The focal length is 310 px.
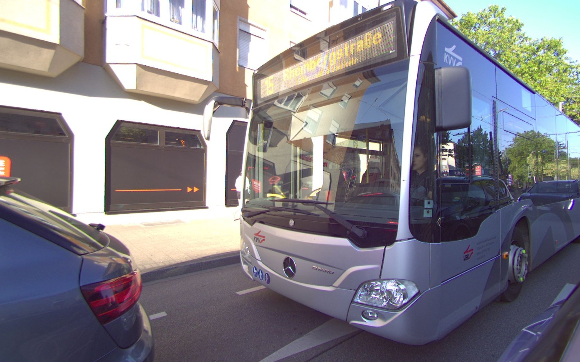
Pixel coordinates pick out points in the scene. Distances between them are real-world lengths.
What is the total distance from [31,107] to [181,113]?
3.58 m

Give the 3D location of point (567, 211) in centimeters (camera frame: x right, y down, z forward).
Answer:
(539, 57, 605)

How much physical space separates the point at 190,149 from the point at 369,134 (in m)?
6.02

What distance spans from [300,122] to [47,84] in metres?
7.12

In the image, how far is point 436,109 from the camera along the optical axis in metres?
2.33

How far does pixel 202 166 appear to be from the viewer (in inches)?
392

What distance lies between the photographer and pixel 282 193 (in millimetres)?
4372

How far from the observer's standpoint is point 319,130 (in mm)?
3235

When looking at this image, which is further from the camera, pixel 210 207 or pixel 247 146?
pixel 210 207

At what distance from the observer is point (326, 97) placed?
3.14 meters

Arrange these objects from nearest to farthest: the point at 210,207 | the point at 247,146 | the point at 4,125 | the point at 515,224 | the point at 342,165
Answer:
the point at 342,165 < the point at 247,146 < the point at 515,224 < the point at 4,125 < the point at 210,207

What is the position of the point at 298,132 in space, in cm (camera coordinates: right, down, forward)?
(9, -53, 348)

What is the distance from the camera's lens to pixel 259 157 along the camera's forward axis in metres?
4.19

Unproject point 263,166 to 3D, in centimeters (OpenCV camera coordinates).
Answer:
(-35, -18, 405)

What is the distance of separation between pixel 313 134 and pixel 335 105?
15.4 inches

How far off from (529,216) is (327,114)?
10.4 ft

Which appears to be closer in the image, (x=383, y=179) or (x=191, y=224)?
(x=383, y=179)

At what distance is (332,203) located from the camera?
3.01 meters

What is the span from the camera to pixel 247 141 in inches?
159

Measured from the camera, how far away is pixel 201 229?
7845 mm

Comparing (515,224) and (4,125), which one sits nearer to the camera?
(515,224)

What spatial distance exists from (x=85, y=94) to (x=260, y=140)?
607cm

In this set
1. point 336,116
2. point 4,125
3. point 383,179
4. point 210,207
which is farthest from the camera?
point 210,207
